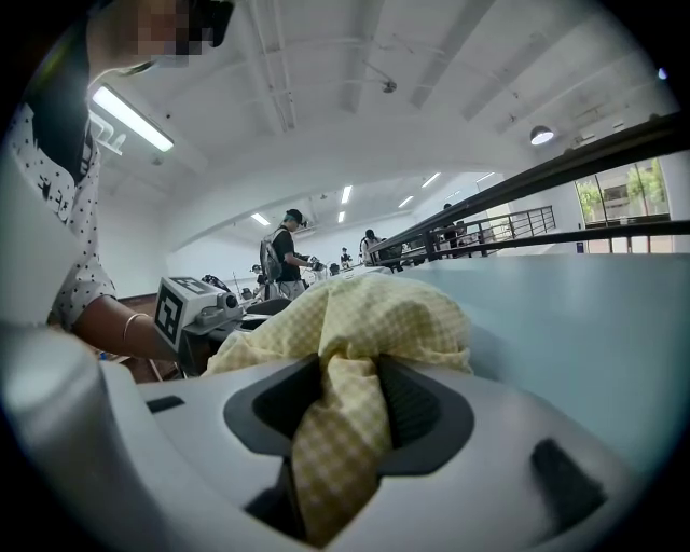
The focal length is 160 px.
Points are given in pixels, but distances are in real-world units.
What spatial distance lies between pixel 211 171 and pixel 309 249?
12.355 feet

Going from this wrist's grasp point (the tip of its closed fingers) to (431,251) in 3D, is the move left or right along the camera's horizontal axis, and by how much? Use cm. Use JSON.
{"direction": "right", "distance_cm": 60.2}

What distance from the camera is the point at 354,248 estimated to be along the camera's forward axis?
18.939 ft

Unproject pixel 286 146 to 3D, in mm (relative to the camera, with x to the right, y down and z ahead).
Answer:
(-1083, -2281, 2288)

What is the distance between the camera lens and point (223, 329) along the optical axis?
165 mm

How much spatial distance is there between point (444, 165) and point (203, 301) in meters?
4.082

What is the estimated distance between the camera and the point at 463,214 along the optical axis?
0.692 meters

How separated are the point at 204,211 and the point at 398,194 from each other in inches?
208.31

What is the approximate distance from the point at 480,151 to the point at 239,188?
17.512 feet

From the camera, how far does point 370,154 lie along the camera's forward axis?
2.508m

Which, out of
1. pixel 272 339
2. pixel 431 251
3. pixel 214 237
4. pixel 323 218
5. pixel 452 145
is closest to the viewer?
pixel 272 339

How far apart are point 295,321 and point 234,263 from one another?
6027 millimetres

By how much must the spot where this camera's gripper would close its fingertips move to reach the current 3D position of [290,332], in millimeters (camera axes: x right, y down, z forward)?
(-32, -15, -2)

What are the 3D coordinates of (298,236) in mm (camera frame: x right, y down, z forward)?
(-1758, -1408, 5465)

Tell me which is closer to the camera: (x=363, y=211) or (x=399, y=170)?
(x=399, y=170)

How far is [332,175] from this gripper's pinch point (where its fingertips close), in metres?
2.976

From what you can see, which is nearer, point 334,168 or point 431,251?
point 431,251

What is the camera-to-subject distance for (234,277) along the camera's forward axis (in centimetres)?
465.8

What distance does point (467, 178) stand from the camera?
423.7 cm

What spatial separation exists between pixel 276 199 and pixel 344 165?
1.292 meters

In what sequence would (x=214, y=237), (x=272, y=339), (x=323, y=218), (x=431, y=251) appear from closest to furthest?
1. (x=272, y=339)
2. (x=431, y=251)
3. (x=214, y=237)
4. (x=323, y=218)

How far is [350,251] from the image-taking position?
5.782 metres

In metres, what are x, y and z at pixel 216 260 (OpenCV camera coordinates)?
(-3.840, -0.482, 3.964)

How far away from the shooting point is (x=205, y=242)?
3.619 meters

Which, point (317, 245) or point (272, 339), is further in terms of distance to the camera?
point (317, 245)

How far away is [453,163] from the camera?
2717 mm

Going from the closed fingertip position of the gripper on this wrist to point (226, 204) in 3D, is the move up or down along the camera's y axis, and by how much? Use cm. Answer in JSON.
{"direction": "up", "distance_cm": 131.0}
